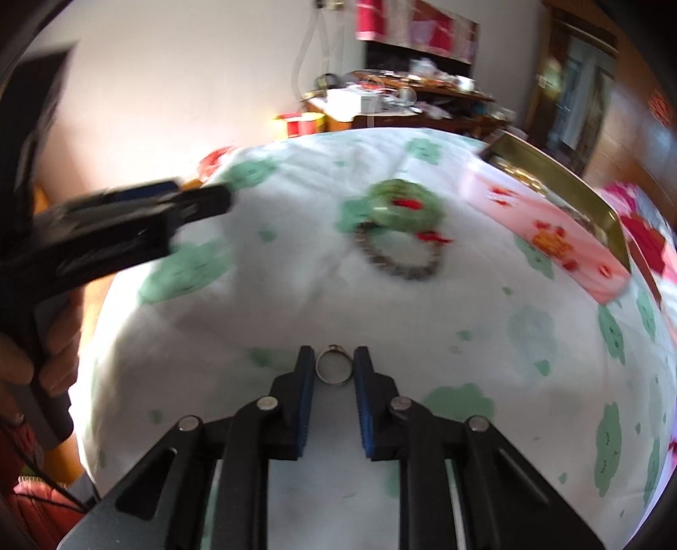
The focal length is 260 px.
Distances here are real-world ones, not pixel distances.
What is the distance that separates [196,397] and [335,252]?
0.12 meters

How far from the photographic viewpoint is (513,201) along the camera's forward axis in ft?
0.57

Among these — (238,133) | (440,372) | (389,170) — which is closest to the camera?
(440,372)

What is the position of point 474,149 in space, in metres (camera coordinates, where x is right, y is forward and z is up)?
(0.196, 0.276, 0.191)

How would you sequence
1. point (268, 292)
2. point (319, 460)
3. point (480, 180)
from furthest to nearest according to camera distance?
point (480, 180) > point (268, 292) > point (319, 460)

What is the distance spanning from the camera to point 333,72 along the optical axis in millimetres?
1065

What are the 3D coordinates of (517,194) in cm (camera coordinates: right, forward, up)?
(16.0, 16.7, 8.0)

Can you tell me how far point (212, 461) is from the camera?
62 mm

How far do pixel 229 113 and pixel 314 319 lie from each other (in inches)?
56.26

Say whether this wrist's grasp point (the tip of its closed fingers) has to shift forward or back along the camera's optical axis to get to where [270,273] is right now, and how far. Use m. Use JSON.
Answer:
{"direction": "forward", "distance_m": 0.022}

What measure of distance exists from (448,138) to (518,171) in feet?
0.35

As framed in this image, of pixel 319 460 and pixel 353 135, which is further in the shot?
pixel 353 135

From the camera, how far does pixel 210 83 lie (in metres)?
0.89

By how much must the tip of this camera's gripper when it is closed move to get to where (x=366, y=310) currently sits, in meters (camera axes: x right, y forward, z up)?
(0.019, 0.010, 0.025)

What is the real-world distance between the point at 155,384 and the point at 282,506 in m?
0.09

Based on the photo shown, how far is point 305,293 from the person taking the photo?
146 millimetres

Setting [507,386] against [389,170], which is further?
[389,170]

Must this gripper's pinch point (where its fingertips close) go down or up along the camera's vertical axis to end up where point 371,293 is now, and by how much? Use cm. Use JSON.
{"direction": "up", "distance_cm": 3.4}

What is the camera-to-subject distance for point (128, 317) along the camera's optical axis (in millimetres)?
123

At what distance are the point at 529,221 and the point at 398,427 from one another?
0.21m

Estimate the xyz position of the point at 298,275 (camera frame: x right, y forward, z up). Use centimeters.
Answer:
(-1.9, 15.3, 0.8)

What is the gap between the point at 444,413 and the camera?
0.10 m

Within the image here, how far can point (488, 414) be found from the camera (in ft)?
0.34

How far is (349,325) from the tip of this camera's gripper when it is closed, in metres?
0.02

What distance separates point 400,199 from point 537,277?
0.424ft

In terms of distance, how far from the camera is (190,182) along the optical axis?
4.029ft
